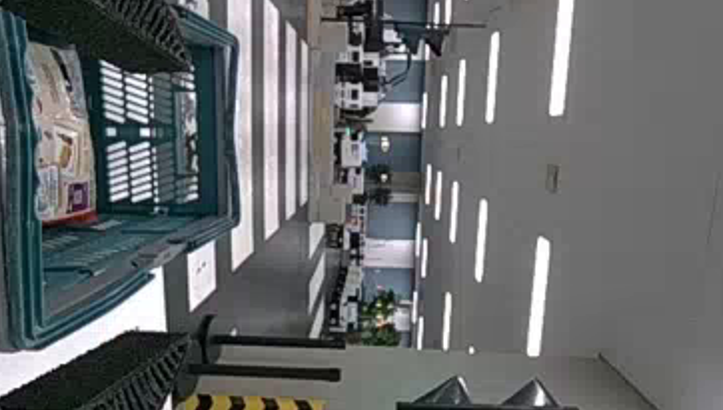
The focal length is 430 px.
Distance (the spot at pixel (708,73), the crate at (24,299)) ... 2.84m
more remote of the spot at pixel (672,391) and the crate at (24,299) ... the spot at pixel (672,391)
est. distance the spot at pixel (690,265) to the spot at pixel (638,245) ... 0.46m
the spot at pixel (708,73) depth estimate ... 2.19m
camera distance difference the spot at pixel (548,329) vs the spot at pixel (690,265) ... 1.76m
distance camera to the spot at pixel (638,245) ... 2.73m
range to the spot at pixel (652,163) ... 2.62m
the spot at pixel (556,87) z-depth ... 4.01m
